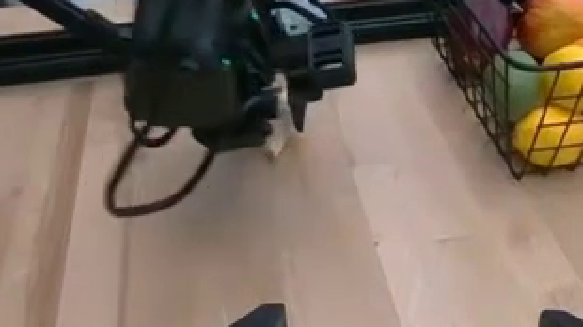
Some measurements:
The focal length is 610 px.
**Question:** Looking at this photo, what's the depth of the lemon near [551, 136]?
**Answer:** About 50.7 cm.

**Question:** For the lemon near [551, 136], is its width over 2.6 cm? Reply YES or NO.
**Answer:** YES.

